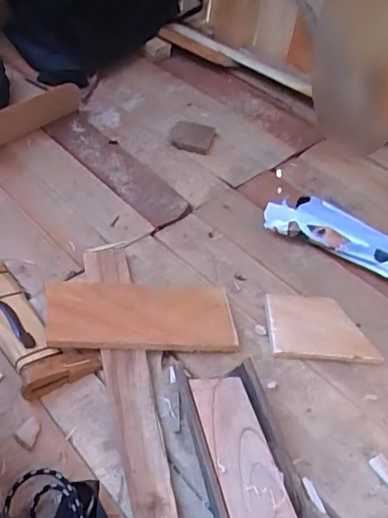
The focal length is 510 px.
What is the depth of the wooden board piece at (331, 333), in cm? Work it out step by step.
Endpoints: (271, 346), (381, 354)
Actual size ≈ 14.6 cm
Apparent size = √((381 - 271)² + (354 - 346)²) = 110 px
Distance = focal length · actual size / apparent size = 510 · 14.6 / 110 = 67.7 cm
